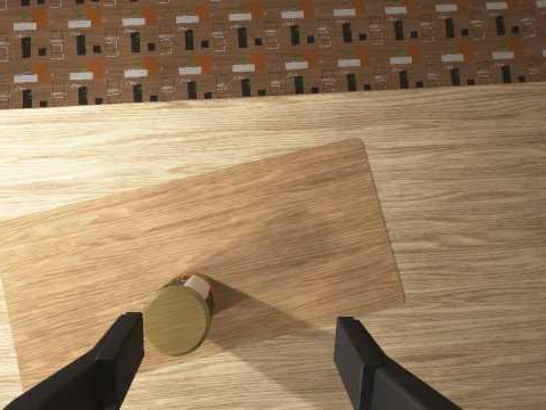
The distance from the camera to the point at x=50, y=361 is 40.6 cm.
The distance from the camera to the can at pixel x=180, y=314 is 31.4 cm.
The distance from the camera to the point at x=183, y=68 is 108.6 cm.
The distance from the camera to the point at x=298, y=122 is 47.1 cm.
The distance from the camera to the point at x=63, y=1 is 105.4 cm.
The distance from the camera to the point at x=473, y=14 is 122.4 cm.
